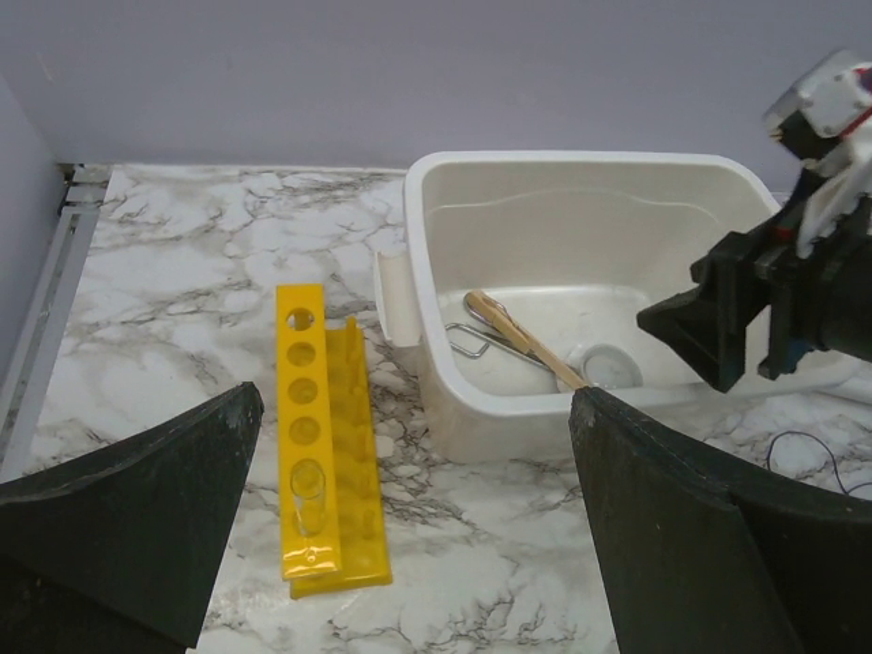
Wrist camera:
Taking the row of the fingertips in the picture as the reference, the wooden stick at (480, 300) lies above it.
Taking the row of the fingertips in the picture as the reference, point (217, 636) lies below it.
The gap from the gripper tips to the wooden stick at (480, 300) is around 417 mm.
